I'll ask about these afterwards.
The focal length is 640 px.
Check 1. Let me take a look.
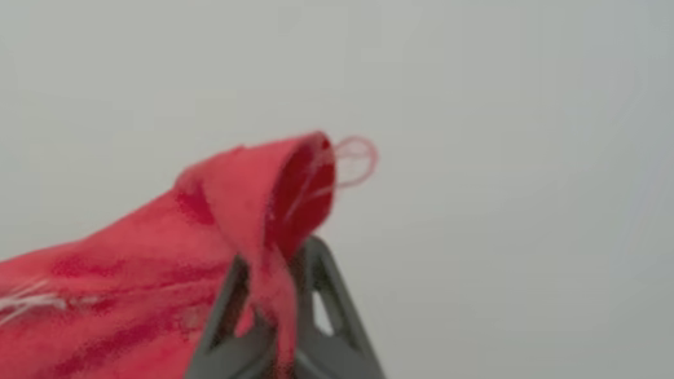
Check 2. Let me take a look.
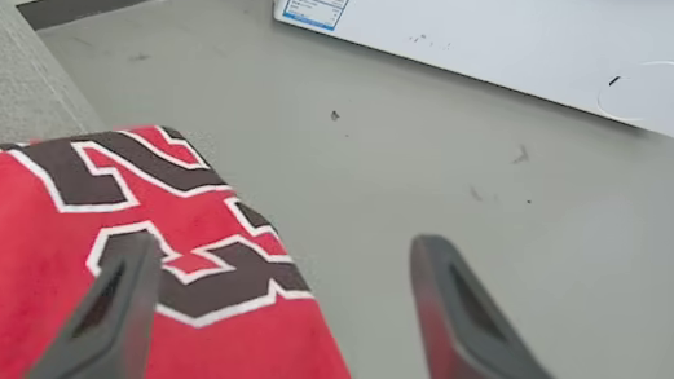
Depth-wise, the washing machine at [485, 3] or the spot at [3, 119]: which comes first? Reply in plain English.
The spot at [3, 119] is closest.
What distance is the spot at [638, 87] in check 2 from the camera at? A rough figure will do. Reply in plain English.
Estimated at 916 mm.
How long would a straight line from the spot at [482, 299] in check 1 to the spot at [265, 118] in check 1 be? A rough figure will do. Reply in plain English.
Just about 210 mm.
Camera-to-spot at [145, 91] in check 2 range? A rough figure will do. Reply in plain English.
Roughly 659 mm.
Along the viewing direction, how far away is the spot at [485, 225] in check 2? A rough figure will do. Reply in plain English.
Roughly 760 mm.
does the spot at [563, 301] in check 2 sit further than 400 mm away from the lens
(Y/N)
Y.
